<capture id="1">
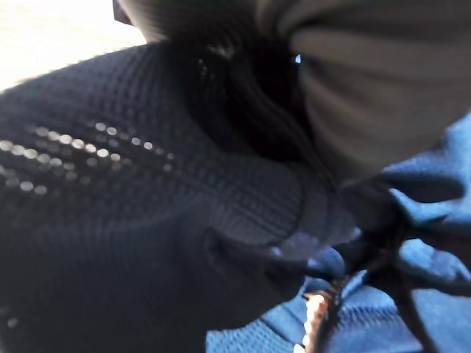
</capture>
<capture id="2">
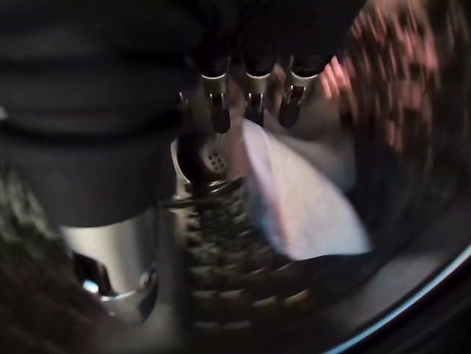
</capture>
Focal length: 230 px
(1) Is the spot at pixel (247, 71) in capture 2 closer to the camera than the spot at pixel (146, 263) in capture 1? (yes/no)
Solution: No
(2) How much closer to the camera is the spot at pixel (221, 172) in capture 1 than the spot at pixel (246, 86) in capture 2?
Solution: 78 mm
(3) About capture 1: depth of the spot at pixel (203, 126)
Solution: 62 mm
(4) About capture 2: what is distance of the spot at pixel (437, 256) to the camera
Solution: 131 mm
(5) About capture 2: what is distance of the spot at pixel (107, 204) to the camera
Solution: 63 mm
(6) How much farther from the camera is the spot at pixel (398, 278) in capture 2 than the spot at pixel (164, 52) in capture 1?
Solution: 76 mm
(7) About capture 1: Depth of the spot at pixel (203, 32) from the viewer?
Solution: 66 mm
